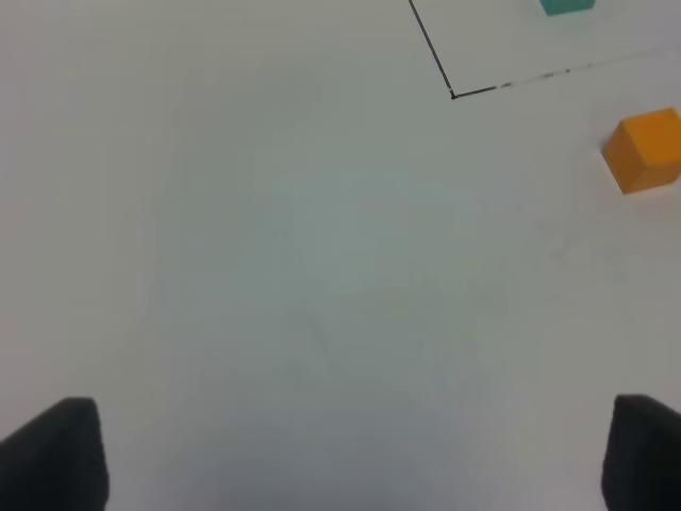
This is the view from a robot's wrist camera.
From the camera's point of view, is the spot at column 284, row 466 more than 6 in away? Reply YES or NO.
YES

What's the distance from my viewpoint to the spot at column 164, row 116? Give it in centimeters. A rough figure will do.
49 cm

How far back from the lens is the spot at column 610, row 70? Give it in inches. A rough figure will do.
20 in

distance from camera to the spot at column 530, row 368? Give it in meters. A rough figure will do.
0.40 m

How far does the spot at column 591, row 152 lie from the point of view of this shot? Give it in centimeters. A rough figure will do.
47 cm

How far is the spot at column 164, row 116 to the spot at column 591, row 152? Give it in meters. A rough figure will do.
0.32 m

